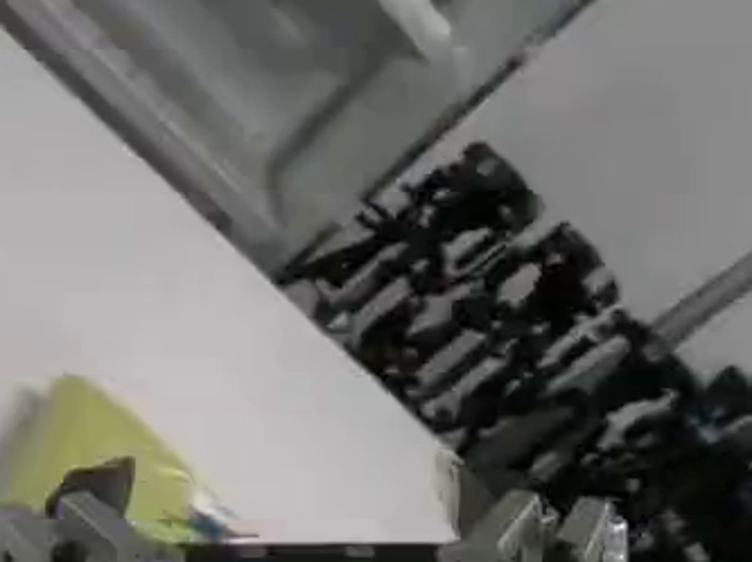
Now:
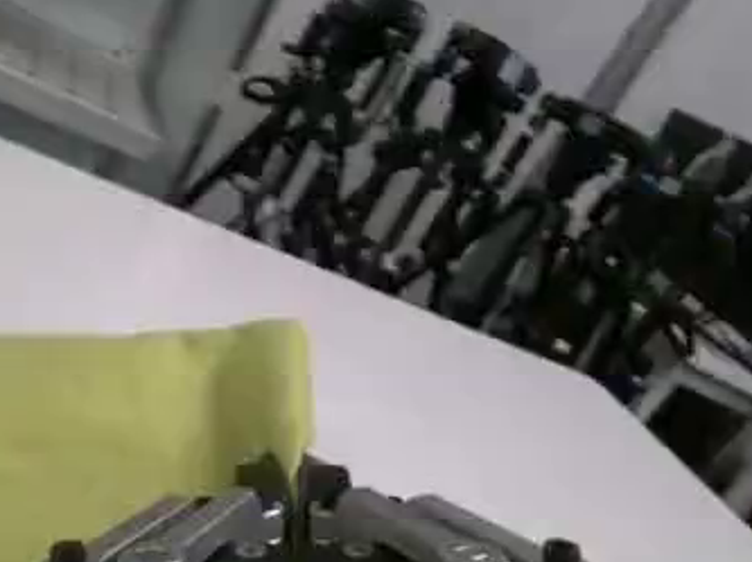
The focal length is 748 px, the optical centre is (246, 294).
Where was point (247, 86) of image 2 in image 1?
[363, 211]
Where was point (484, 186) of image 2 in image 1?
[537, 371]
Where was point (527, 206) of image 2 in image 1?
[570, 404]
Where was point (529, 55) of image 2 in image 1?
[615, 271]
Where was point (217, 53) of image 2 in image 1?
[353, 176]
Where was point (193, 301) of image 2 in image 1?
[295, 384]
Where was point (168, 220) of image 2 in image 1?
[285, 308]
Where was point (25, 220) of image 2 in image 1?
[190, 270]
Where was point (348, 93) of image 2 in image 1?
[447, 248]
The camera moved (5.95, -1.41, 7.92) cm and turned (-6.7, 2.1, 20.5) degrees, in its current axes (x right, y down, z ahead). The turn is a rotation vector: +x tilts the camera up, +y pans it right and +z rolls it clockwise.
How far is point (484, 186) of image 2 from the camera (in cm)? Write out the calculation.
Same point in image 1: (537, 371)
Lens distortion: small
Without the rotation = (537, 371) rotated by (6.7, -2.1, -20.5) degrees = (500, 184)
Disparity in x = 500 - 484 = 16 px
Pixels from centre = 500 - 246 = 254 px
Depth = (focal length × move right - pixels from centre × move ahead) / disparity = (748 × 5.95 - 254 × 7.92) / 16 = (4450.6 - 2011.68) / 16 = 2438.92 / 16 = 152.4 cm
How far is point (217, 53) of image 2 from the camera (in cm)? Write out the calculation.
Same point in image 1: (353, 176)
Lens distortion: small
Without the rotation = (353, 176) rotated by (6.7, -2.1, -20.5) degrees = (263, 60)
Disparity in x = 263 - 217 = 46 px
Pixels from centre = 263 - 246 = 17 px
Depth = (focal length × move right - pixels from centre × move ahead) / disparity = (748 × 5.95 - 17 × 7.92) / 46 = (4450.6 - 134.64) / 46 = 4315.96 / 46 = 93.8 cm
